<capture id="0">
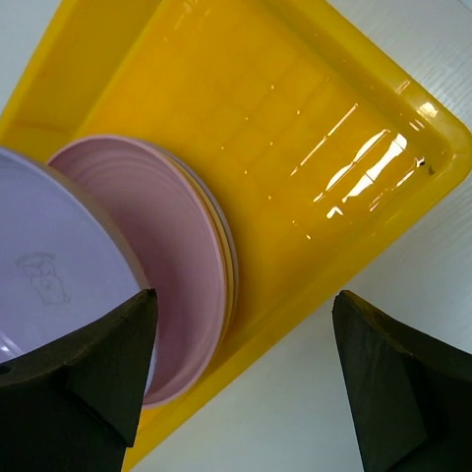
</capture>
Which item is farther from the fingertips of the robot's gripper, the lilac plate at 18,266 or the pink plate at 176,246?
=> the lilac plate
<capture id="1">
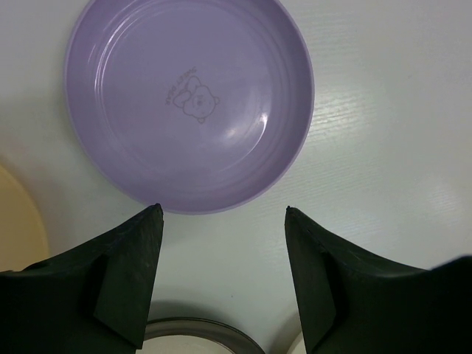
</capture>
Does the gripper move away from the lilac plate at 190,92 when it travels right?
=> yep
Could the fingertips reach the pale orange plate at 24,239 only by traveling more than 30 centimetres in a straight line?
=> nope
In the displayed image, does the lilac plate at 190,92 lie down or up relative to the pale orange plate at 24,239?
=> up
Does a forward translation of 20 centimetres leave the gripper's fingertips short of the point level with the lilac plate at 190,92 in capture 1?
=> nope
